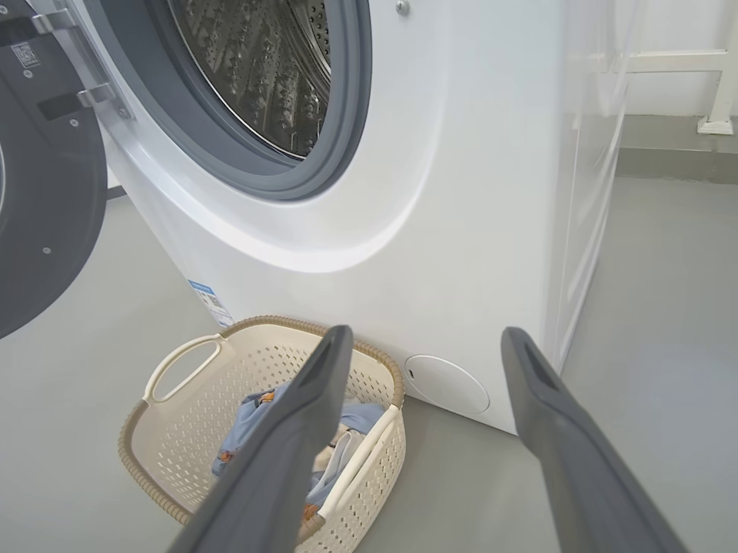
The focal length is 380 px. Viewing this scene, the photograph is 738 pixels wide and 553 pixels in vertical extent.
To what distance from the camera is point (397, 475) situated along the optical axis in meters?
0.435

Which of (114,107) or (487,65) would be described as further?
(114,107)

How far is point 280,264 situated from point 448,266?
240mm

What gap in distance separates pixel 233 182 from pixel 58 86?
20.7cm

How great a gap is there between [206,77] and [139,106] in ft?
0.290

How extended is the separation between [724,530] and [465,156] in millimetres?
455

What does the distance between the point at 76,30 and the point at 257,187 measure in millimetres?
254

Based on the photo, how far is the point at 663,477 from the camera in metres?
0.365

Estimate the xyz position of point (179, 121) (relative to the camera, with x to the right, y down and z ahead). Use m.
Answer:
(-0.217, -0.178, 0.475)

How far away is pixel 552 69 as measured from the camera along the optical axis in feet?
0.660

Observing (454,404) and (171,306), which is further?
(171,306)

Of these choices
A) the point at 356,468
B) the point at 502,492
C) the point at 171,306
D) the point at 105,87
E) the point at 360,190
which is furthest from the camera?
the point at 171,306

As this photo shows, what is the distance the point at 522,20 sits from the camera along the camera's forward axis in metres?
0.196

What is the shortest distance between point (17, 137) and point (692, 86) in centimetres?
132.5

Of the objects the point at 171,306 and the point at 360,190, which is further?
the point at 171,306

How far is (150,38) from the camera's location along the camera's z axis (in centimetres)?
46.3

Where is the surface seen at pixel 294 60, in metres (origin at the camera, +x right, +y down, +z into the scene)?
(-0.128, -0.379, 0.707)

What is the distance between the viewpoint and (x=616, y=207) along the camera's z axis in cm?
80.1

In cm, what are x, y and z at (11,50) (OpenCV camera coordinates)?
(-36.3, -23.0, 42.0)

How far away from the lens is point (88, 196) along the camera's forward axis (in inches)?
19.73

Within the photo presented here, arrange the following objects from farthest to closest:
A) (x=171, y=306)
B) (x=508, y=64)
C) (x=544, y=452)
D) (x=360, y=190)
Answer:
1. (x=171, y=306)
2. (x=360, y=190)
3. (x=508, y=64)
4. (x=544, y=452)

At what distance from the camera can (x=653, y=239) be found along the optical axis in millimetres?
689

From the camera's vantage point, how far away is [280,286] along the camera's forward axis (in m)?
0.519
